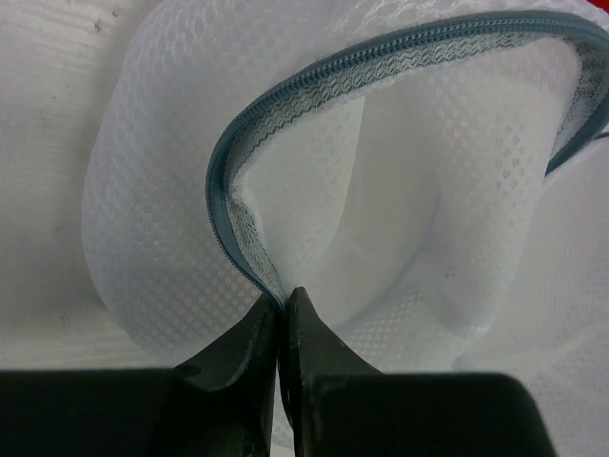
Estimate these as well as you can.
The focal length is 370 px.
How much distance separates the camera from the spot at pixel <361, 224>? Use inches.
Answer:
The depth is 6.3 in.
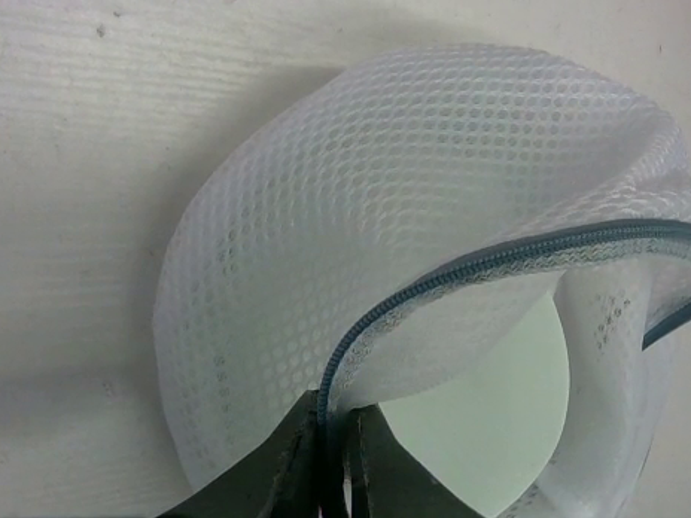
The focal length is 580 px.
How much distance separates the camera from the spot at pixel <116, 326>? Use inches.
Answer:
The depth is 7.0 in.
